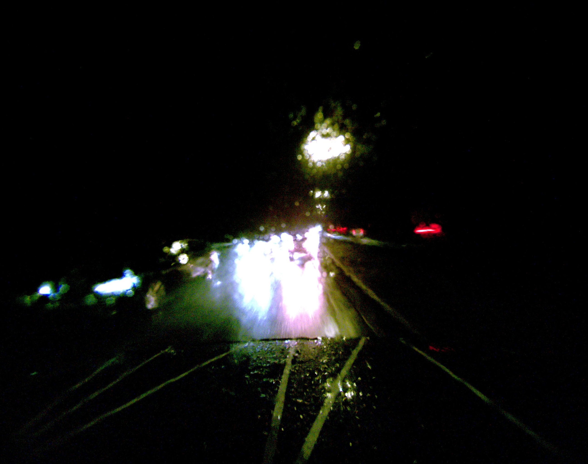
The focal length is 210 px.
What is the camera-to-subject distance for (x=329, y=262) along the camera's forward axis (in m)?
10.4

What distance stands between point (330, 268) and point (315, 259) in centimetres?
284

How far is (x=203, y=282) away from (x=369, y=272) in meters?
5.62

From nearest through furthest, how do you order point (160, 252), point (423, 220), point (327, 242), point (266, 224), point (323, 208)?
point (160, 252) < point (327, 242) < point (423, 220) < point (323, 208) < point (266, 224)

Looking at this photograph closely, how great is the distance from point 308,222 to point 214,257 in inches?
266

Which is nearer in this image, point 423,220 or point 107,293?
point 107,293

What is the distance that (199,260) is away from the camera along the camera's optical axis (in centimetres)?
652

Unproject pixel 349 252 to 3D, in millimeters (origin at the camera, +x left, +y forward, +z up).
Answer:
(-3233, 12389, -1105)

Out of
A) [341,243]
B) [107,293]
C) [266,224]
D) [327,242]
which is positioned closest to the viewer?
[107,293]

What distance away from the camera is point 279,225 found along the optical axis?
239 feet

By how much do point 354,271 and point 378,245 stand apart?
336cm

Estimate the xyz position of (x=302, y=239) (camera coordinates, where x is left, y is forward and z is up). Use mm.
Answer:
(-478, 13073, -336)

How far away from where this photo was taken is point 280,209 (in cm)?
7082

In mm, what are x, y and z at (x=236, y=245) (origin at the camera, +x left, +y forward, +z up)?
(8740, 30756, -1605)

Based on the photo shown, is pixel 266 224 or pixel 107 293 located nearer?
pixel 107 293

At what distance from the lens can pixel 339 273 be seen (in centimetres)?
774

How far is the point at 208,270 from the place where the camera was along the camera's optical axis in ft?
23.6

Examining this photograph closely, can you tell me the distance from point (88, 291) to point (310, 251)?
420 inches

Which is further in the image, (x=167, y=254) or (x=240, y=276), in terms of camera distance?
(x=240, y=276)

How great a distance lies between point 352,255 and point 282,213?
63609mm

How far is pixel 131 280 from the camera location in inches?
162

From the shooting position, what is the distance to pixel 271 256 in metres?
14.6

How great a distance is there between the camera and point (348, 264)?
9028mm
